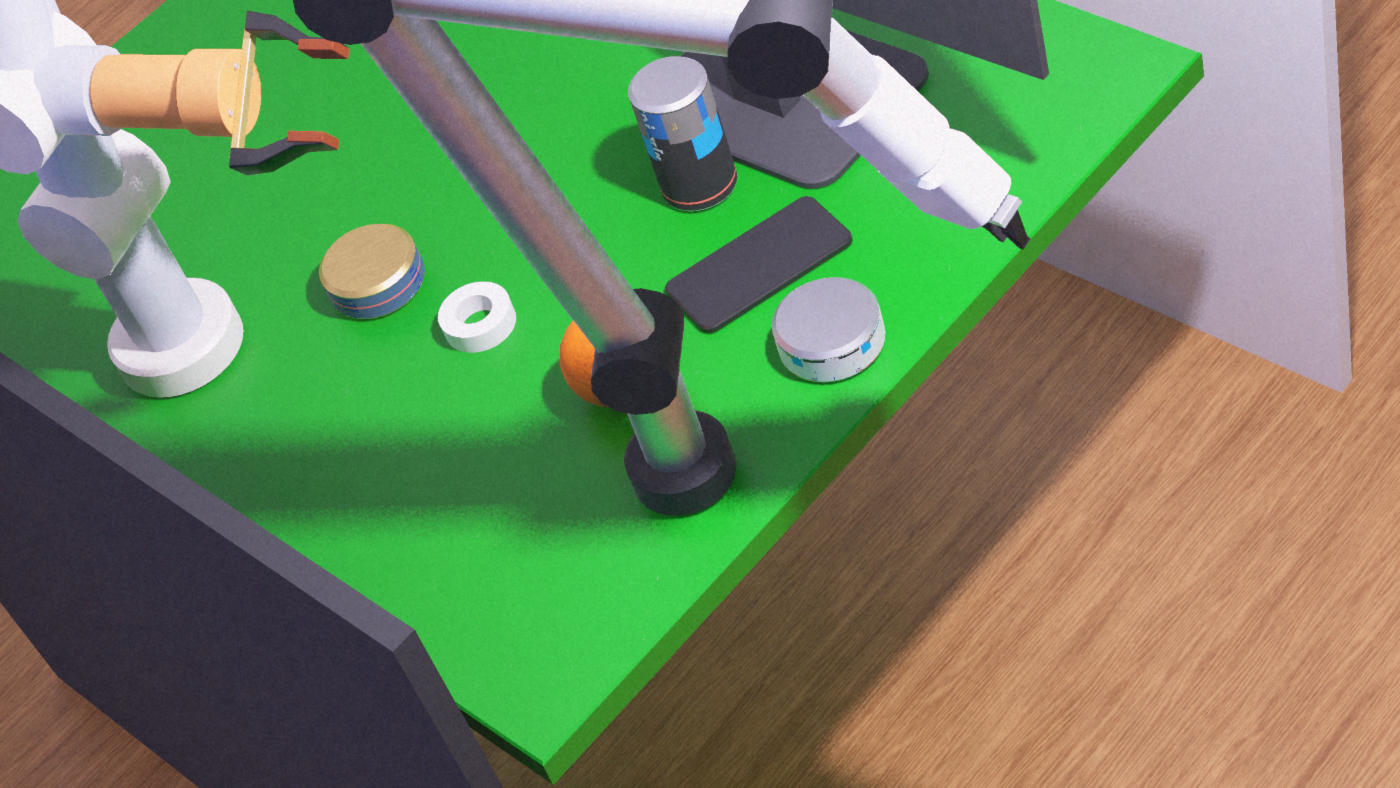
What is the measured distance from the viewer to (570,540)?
5.961ft

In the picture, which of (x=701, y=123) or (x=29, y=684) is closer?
(x=701, y=123)

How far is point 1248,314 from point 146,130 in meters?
1.14

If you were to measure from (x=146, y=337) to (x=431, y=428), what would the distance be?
264 millimetres

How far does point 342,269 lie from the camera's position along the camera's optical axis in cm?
201.9

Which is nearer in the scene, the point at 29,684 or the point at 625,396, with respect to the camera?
the point at 625,396

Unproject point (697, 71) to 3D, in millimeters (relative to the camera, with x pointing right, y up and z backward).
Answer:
(-2, 261, -1943)

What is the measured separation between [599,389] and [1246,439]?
101.3 centimetres

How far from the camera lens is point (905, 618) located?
244.6 cm

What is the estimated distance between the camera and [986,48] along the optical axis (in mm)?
1842

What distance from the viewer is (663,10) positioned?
1438mm

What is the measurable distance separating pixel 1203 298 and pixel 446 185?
0.88 m

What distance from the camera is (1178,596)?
7.830 feet

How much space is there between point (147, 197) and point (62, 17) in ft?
0.65

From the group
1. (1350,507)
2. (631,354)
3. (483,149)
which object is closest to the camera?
(483,149)

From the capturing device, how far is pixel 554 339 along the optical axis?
1.96 meters

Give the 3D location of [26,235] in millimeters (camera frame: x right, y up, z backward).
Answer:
(-535, 126, -1907)

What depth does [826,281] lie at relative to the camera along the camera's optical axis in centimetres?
188.0

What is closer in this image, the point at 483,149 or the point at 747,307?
the point at 483,149

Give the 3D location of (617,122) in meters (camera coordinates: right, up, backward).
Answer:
(-0.073, 0.239, -2.112)

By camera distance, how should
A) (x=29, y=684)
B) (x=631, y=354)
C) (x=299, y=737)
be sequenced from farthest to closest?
1. (x=29, y=684)
2. (x=299, y=737)
3. (x=631, y=354)

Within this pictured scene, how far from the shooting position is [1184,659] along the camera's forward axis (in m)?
2.34

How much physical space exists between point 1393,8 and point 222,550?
1768mm
